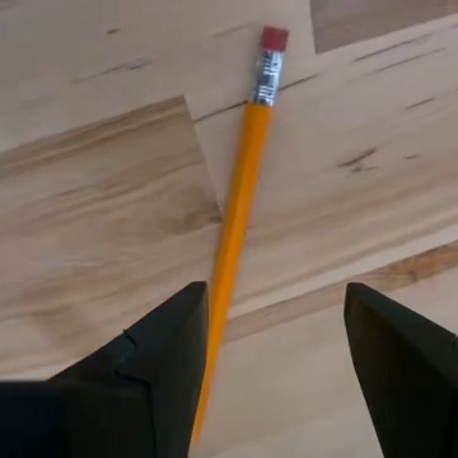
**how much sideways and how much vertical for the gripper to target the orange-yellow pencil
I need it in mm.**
left: 2 mm, up: 67 mm

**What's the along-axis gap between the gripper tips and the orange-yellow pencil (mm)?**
24 mm

